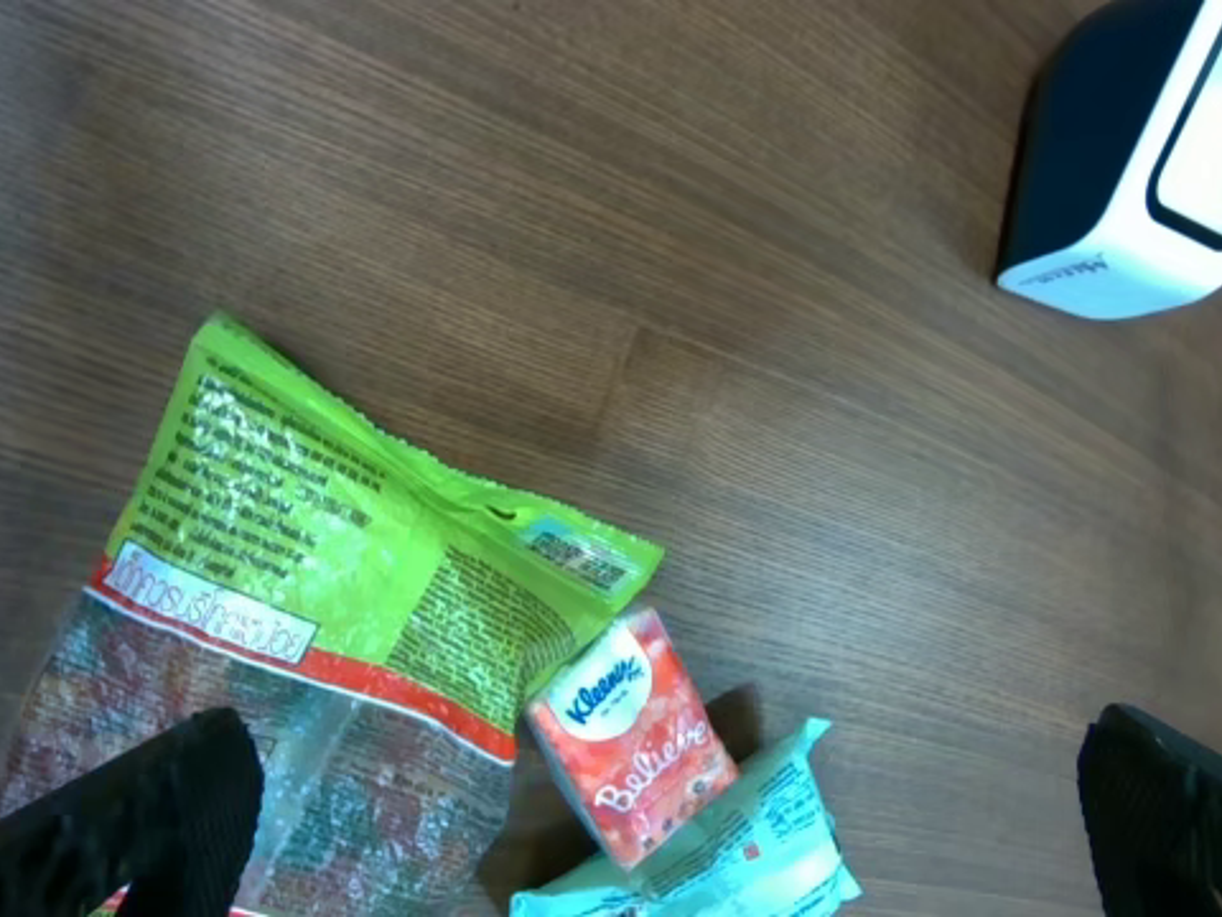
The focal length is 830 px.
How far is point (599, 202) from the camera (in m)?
0.273
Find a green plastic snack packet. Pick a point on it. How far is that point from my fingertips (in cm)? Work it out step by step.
Where the fingertips would meet: pixel (666, 752), depth ~ 9.5 cm
Green plastic snack packet: pixel (342, 589), depth ~ 20.9 cm
Forward = object depth - fingertip depth = 20.9 - 9.5 = 11.4 cm
Right of the fingertips ~ -8.3 cm
Down from the fingertips ~ -0.1 cm
Total distance = sqrt(forward**2 + right**2 + down**2) = sqrt(11.4**2 + (-8.3)**2 + (-0.1)**2) = 14.1 cm
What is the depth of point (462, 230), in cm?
25.3
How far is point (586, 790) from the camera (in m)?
0.256
